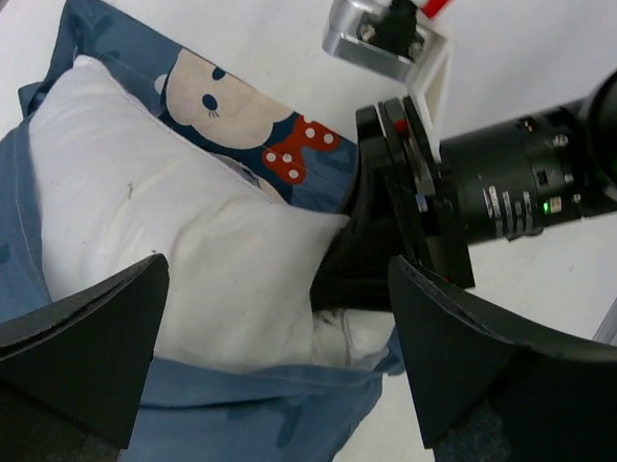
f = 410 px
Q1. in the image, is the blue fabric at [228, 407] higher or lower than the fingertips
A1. lower

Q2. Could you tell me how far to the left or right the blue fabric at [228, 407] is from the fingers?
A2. left: 3.4 centimetres

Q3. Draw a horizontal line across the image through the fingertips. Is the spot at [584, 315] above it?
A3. no

